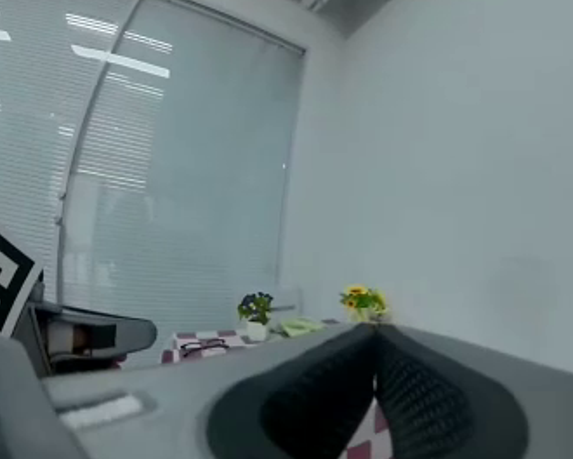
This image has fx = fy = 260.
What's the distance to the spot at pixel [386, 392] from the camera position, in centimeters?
Approximately 9.6 cm.

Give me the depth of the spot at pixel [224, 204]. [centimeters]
The depth is 137.8 cm.

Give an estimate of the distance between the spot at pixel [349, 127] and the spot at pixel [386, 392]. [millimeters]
About 1491 mm.

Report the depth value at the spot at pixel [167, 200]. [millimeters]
I'd estimate 1274 mm.

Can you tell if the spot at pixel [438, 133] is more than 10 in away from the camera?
yes

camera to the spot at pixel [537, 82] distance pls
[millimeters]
I'd estimate 475 mm.

